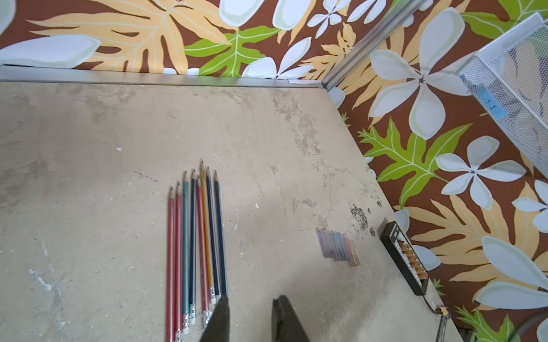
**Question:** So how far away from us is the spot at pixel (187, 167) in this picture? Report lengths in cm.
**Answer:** 33.4

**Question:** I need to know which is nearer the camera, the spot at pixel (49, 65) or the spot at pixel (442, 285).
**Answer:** spot at pixel (49, 65)

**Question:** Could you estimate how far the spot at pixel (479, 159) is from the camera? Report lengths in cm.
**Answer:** 56.9

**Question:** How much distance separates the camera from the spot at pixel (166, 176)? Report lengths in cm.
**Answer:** 30.9

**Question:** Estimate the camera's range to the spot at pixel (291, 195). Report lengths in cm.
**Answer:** 44.1

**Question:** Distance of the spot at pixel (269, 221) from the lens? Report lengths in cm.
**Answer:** 38.4

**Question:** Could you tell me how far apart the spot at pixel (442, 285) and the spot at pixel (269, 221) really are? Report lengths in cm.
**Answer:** 57.2

